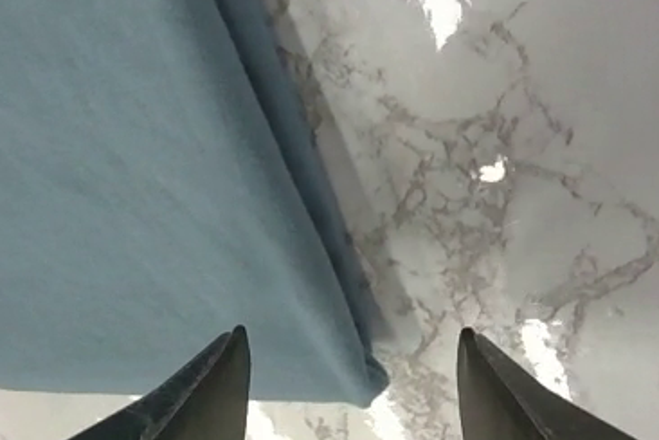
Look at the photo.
The lateral shift required before the jaws line up with the blue-grey cloth at (53, 183) is 3.0 in to the left.
The approach-axis offset between the TCP and the blue-grey cloth at (53, 183) is 1.9 in.
